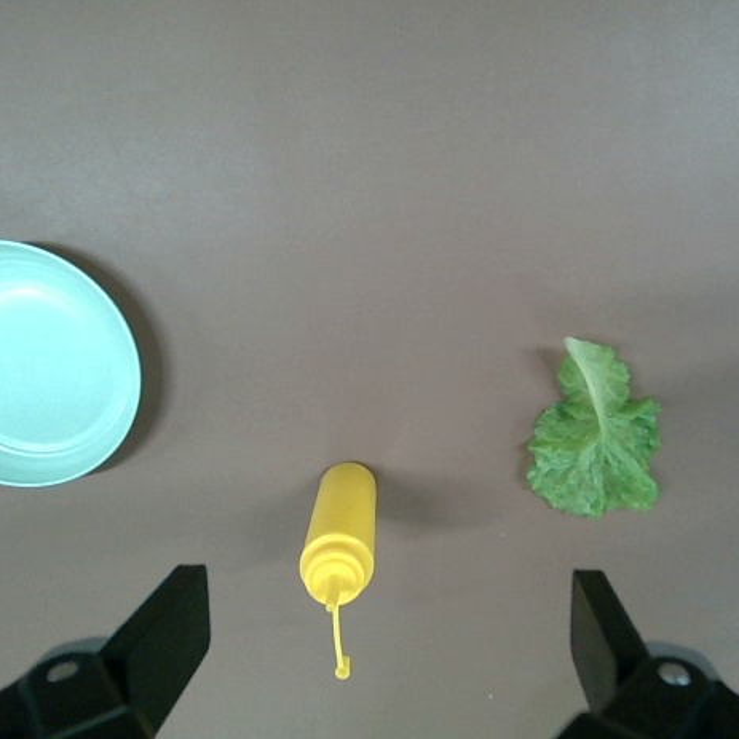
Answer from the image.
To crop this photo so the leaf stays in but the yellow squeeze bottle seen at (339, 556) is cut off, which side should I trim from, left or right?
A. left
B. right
A
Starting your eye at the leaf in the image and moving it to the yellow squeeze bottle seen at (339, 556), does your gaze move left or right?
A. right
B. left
B
